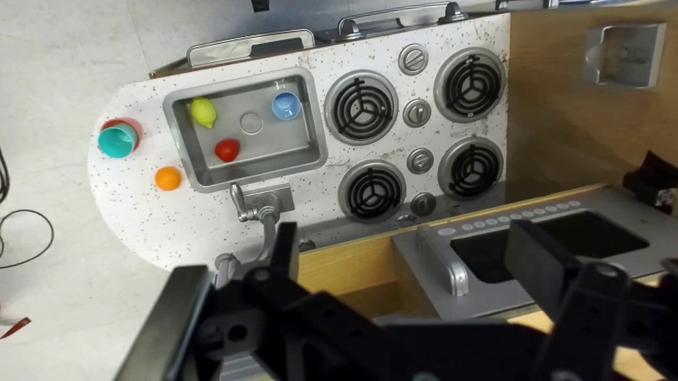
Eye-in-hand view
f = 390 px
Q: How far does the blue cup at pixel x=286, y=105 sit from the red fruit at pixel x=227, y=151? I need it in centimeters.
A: 14.2 centimeters
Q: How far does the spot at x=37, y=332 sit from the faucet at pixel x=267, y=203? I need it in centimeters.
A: 126.6 centimeters
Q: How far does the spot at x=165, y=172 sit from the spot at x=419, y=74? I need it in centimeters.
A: 46.3 centimeters
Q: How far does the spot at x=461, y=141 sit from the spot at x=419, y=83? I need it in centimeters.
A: 14.3 centimeters
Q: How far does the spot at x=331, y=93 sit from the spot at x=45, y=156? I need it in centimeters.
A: 99.3 centimeters
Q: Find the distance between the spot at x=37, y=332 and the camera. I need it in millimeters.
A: 1375 millimeters
